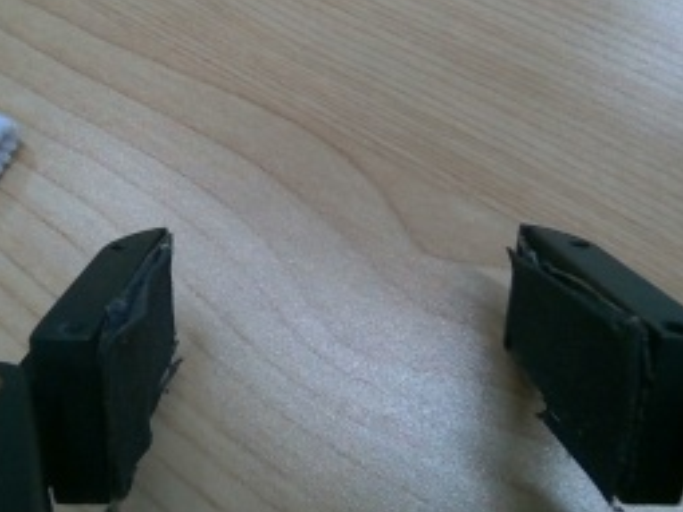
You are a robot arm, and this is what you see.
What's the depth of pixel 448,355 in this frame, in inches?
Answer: Roughly 4.3 in from the viewpoint.
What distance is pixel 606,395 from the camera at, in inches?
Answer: 2.8 in or so.
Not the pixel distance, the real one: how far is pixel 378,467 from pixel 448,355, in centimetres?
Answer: approx 2.4 cm
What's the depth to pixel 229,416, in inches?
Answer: Approximately 4.1 in.
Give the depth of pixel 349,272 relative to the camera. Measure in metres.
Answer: About 0.117 m from the camera.
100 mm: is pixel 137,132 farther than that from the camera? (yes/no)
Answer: yes
